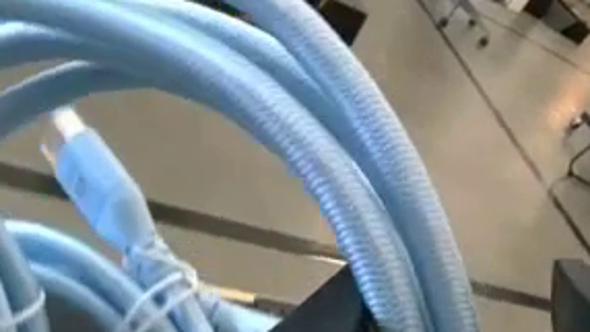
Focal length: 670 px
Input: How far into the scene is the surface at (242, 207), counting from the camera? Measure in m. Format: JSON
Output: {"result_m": 1.90}
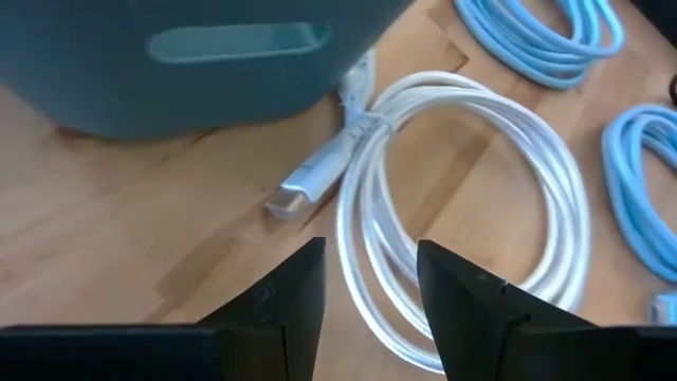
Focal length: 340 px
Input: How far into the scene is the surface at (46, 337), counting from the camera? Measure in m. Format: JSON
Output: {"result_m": 0.04}
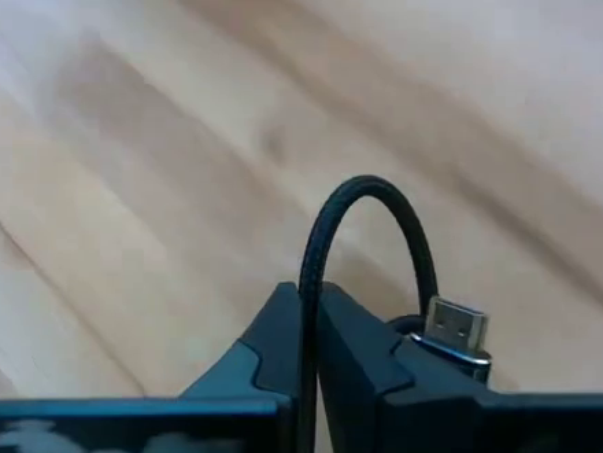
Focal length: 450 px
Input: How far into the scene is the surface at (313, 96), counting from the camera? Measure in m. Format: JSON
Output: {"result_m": 0.16}
